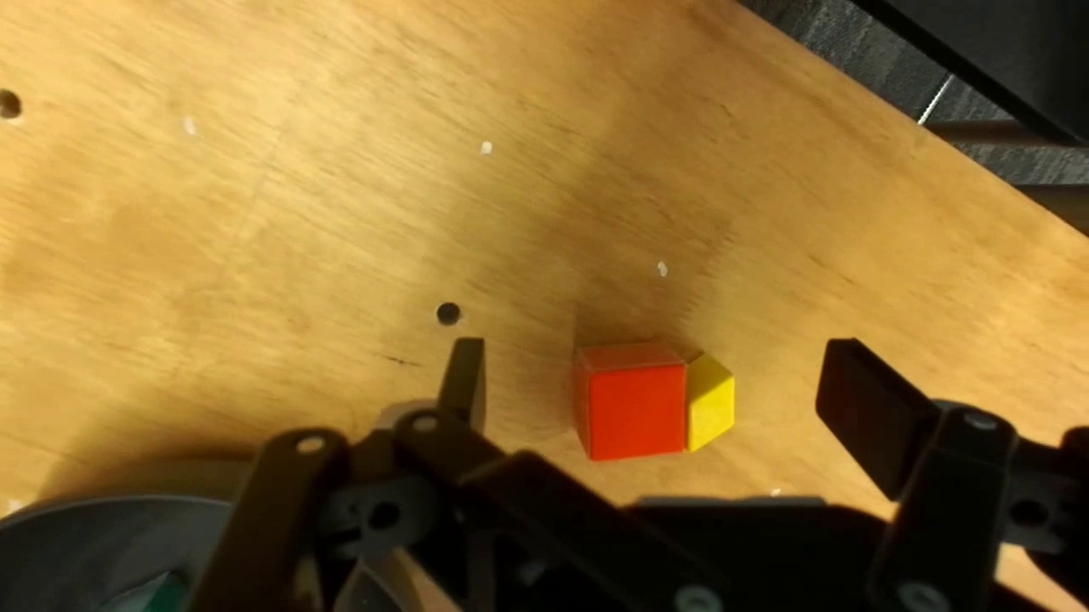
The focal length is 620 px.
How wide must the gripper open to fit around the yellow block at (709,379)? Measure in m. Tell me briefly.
To grasp the yellow block at (709,379), the gripper must open about 0.018m.
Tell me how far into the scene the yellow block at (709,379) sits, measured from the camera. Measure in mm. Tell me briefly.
The yellow block at (709,379) lies at roughly 240mm from the camera.
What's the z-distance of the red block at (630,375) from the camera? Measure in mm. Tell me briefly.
Relative to the camera, the red block at (630,375) sits at a depth of 226mm.
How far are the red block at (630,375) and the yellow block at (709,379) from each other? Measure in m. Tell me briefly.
Straight-line distance, the red block at (630,375) to the yellow block at (709,379): 0.035m.
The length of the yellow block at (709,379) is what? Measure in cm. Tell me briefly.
Physically, the yellow block at (709,379) is about 3.4cm in length.
